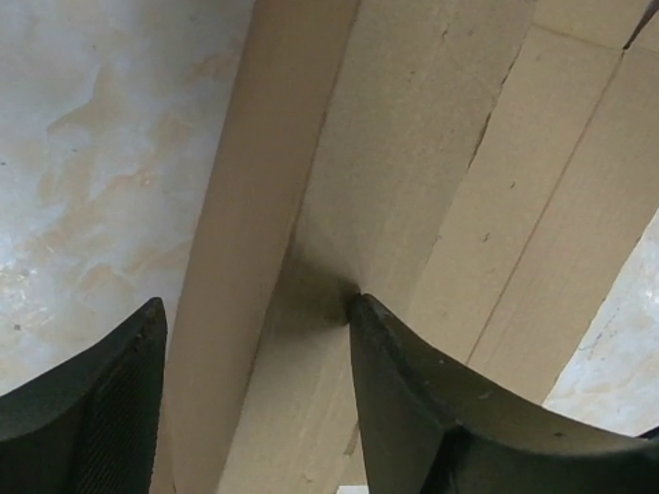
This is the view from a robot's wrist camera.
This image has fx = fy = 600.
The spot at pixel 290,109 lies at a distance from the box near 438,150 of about 3.4 cm.
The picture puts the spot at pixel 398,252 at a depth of 14.5 cm.
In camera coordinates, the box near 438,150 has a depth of 13.5 cm.
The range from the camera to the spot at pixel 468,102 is 13.2 cm.
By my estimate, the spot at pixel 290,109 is 13.5 cm from the camera.
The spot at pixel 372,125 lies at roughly 12.2 cm from the camera.
